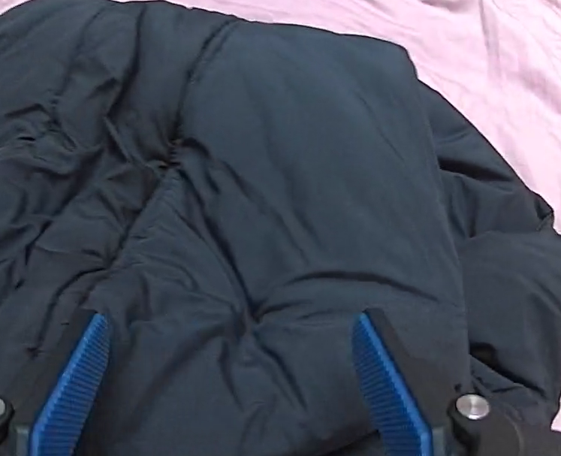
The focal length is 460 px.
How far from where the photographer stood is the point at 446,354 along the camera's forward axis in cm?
14.9

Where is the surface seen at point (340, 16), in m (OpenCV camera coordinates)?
(0.054, -0.177, 0.361)

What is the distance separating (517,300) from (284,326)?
4.29 inches

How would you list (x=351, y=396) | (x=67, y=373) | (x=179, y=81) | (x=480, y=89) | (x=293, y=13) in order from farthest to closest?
(x=293, y=13) → (x=480, y=89) → (x=179, y=81) → (x=351, y=396) → (x=67, y=373)

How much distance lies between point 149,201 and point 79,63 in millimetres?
89

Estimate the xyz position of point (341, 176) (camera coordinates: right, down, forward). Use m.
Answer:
(0.022, -0.018, 0.167)

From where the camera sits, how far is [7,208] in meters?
0.157

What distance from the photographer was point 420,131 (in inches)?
7.64

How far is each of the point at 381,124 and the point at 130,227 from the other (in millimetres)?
108

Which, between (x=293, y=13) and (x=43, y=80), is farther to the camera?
(x=293, y=13)

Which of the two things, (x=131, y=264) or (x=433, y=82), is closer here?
(x=131, y=264)

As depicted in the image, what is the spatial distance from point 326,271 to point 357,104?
0.074 m

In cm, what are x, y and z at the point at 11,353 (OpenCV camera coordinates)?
(-8.8, 4.3, 13.0)

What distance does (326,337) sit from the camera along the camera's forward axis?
14.5cm

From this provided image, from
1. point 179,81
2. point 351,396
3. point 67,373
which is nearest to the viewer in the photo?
point 67,373

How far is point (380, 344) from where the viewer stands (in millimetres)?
98

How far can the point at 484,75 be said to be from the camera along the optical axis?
1.068ft

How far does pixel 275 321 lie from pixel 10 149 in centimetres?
13.2

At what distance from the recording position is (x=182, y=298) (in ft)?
0.482

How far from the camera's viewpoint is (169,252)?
0.155 metres

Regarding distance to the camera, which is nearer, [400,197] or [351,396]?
[351,396]

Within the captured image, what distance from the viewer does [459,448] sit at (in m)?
0.068

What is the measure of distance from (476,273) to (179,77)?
0.158 metres
